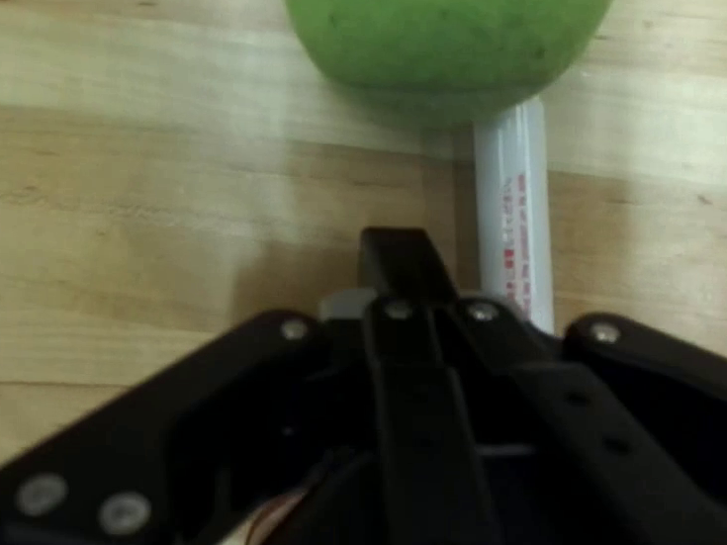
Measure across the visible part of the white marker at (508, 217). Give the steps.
Physical span ≈ 1.5 cm
Endpoints: (477, 219), (548, 215)
Apparent span = sqrt((548 - 477)^2 + (219 - 215)^2) = 71 px
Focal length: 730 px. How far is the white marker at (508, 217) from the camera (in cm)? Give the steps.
Depth = focal length * physical span / apparent span = 730 * 1.5 / 71 = 15.4 cm
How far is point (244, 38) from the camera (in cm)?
18.3
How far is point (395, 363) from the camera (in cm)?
10.3
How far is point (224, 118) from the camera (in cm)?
18.5
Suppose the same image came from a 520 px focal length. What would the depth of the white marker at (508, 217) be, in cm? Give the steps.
Depth = focal length * physical span / apparent span = 520 * 1.5 / 71 = 11.0 cm
